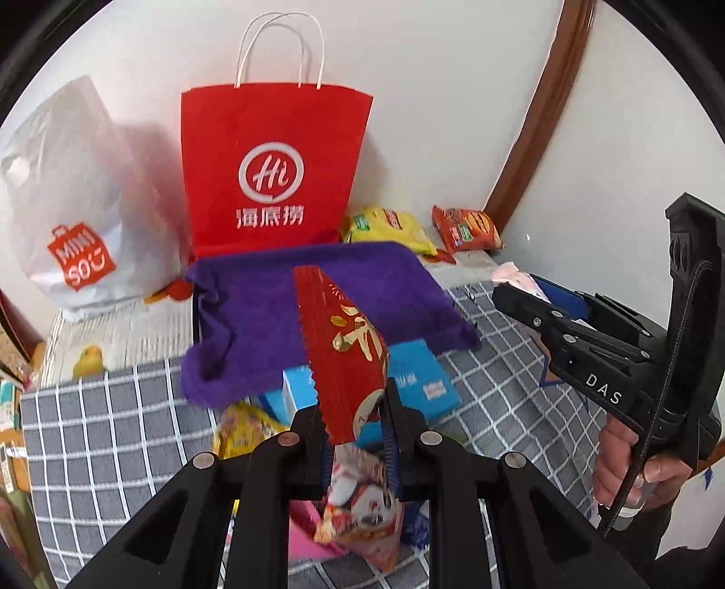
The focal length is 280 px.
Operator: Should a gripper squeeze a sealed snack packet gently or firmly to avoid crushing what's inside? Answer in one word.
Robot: Gently
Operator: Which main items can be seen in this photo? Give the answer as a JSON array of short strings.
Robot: ["red paper bag", "white plastic bag", "purple cloth", "snack packets", "blue box", "grey checked cloth", "black gripper", "human hand"]
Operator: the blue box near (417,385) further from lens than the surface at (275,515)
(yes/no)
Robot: yes
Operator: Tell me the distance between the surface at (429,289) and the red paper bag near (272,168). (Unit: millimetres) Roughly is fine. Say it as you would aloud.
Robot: two hundred seventy-seven millimetres
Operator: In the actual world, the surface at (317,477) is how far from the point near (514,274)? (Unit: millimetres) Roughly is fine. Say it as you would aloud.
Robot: one hundred seventy-one millimetres
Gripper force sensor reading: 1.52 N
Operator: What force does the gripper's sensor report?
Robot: 1.52 N
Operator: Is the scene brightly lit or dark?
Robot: The scene is brightly lit, with pale walls and clearly visible colours.
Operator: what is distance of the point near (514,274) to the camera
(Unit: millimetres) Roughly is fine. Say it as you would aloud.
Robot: one hundred sixty-six millimetres
